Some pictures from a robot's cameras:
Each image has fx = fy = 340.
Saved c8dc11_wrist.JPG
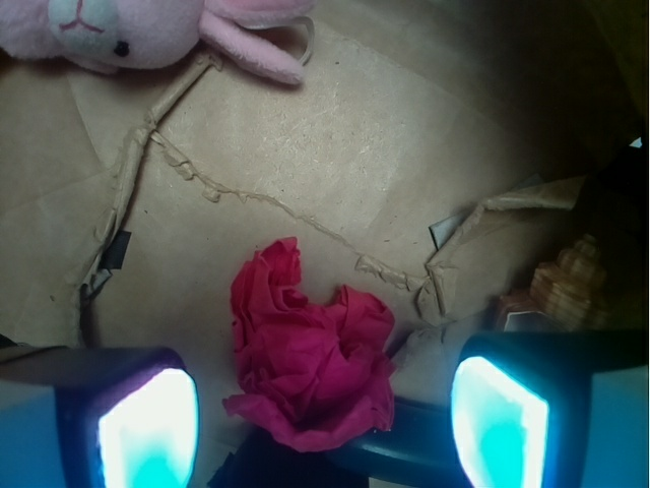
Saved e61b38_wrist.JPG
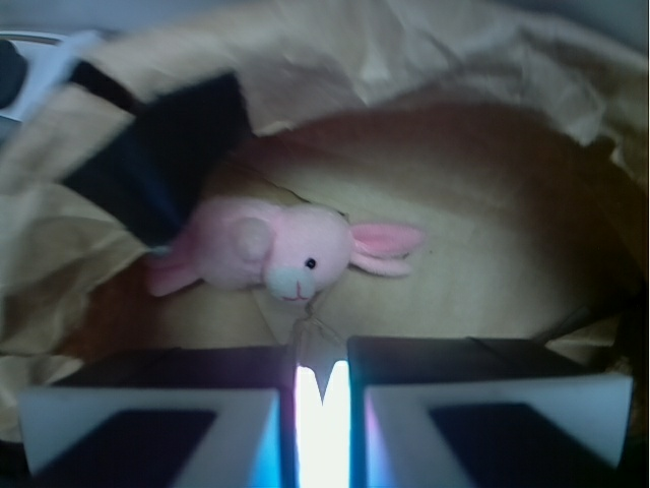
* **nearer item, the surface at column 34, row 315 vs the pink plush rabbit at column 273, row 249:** surface at column 34, row 315
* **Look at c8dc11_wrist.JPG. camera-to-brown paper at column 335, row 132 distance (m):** 0.112
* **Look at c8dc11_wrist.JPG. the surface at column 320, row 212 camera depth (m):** 0.116
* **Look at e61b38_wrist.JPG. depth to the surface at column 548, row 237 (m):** 0.150
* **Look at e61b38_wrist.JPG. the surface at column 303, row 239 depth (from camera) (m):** 0.120
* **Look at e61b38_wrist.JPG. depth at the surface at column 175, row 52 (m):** 0.058
